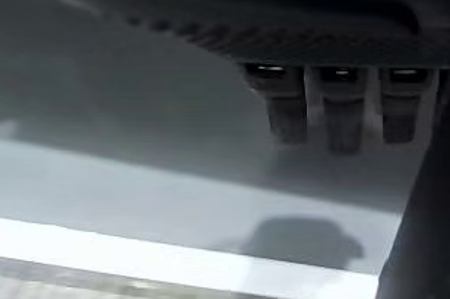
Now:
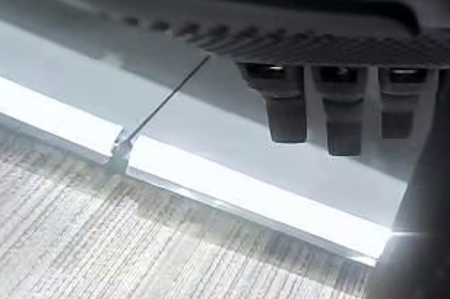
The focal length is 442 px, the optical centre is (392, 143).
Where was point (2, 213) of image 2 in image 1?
out of view
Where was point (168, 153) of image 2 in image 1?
out of view
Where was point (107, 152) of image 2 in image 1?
out of view
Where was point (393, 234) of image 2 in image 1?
on the gripper
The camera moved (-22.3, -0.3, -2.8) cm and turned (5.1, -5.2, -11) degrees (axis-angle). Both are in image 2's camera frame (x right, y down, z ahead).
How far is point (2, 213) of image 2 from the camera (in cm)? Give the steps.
Same point in image 1: out of view, so can't triangulate
Depth ≈ 54.5 cm
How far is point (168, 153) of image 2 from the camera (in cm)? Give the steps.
Same point in image 1: out of view, so can't triangulate
Depth ≈ 49.1 cm
